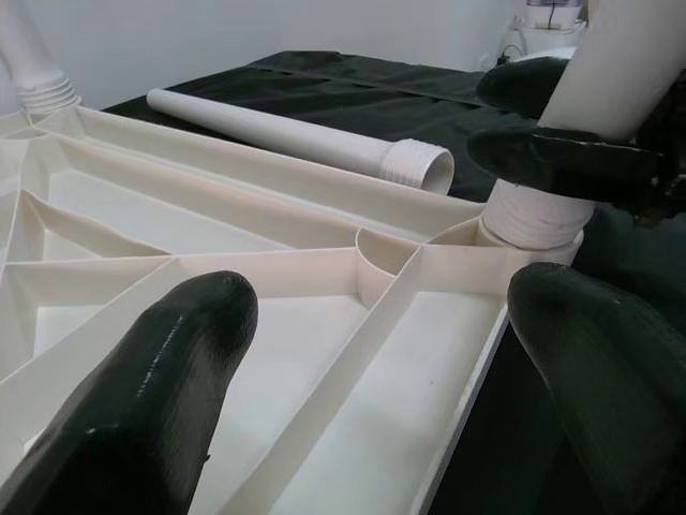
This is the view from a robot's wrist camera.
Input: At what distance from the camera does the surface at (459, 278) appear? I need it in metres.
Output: 0.213
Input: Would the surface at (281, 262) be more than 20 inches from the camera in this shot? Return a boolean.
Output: False
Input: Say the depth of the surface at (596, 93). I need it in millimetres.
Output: 158
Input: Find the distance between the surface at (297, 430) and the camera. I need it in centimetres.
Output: 14.9
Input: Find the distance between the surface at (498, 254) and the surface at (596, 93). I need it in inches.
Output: 3.1
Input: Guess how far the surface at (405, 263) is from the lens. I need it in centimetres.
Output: 22.0
